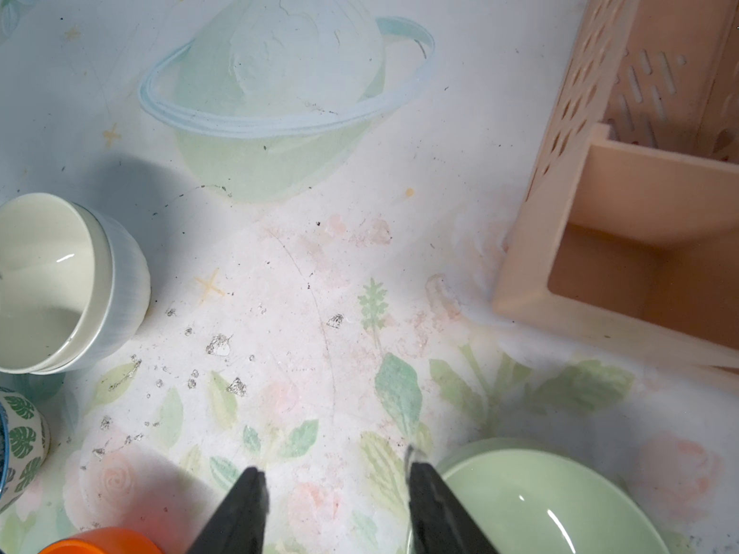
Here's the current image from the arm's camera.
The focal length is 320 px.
**Which way should you move, and how far in each direction, so you point directly at the pale green bowl @ <549, 513>? Measure in mm. Use a full sentence.**
For the TCP to aim directly at the pale green bowl @ <549, 513>, the required in-plane correction is 138 millimeters right and 116 millimeters down.

**How much does the wrist need to advance for the fingertips to be even with the pale green bowl @ <549, 513>? Measure in mm. Use a full sentence.**
The approach depth from the fingertips to the pale green bowl @ <549, 513> is about 61 millimeters.

